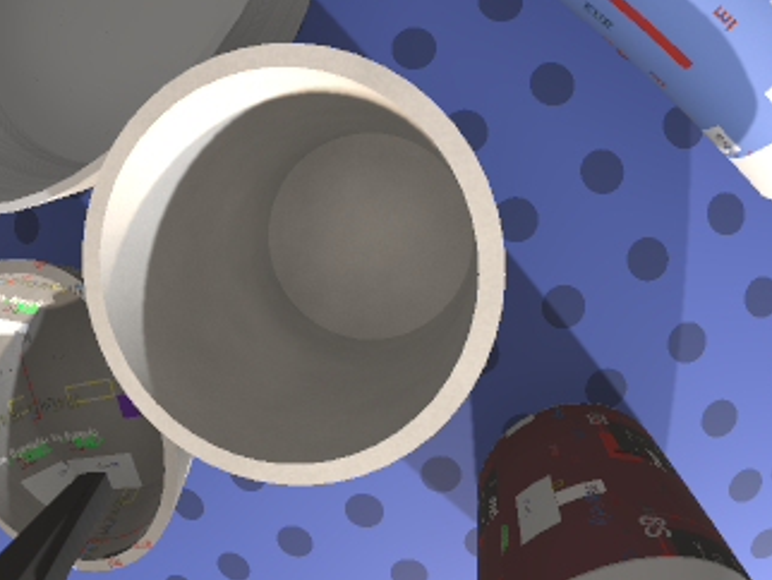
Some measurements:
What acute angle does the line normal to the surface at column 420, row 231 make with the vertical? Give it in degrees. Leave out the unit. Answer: 0
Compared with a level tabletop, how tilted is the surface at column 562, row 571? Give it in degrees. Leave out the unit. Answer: 89
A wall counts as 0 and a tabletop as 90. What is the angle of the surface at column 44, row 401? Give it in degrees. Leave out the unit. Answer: 90
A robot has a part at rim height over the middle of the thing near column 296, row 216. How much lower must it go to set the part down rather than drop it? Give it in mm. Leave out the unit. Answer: 103
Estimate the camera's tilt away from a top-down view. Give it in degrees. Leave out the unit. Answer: 12
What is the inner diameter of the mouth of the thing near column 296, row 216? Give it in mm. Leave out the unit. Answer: 73
